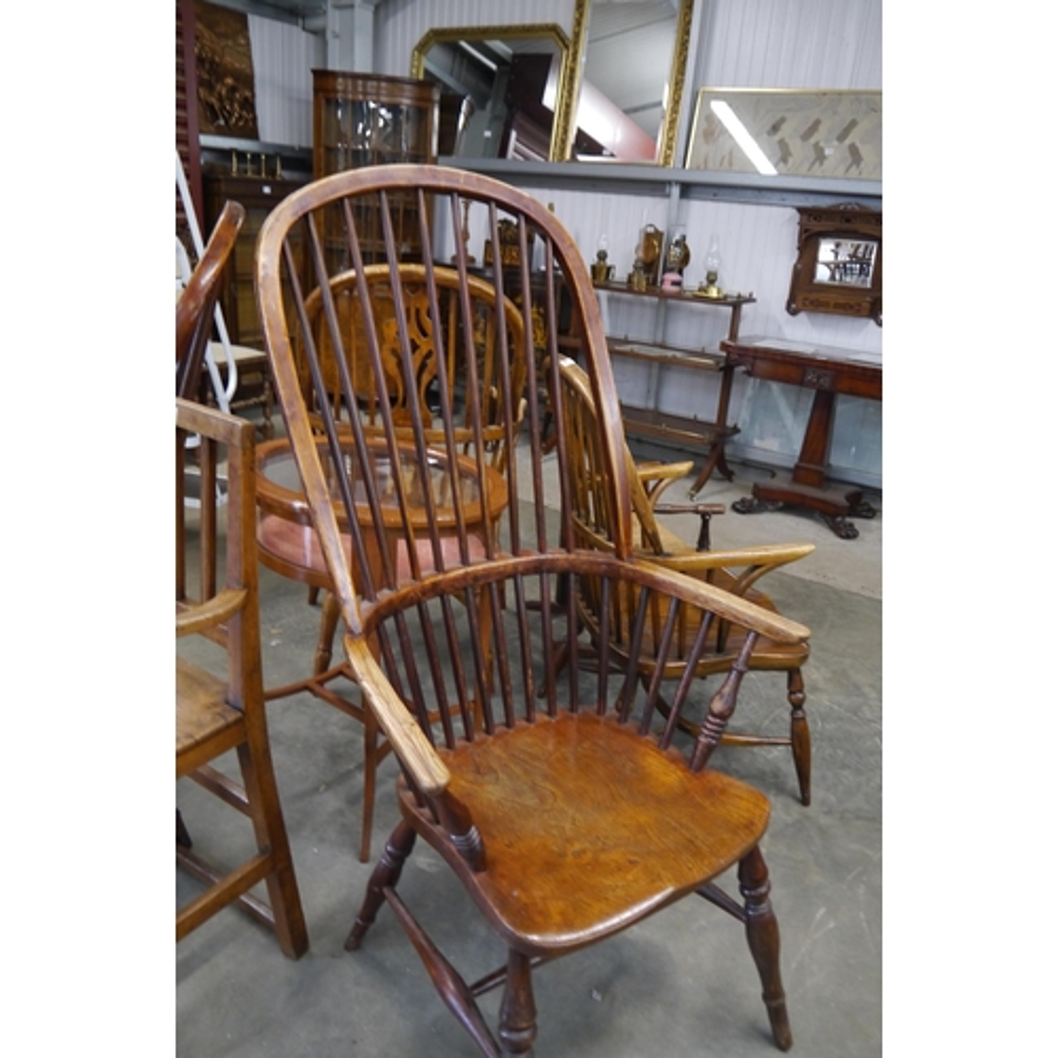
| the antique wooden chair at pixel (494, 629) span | 1.08 metres |
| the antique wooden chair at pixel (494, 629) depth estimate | 1.36 metres |
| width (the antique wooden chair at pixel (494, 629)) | 0.51 metres |
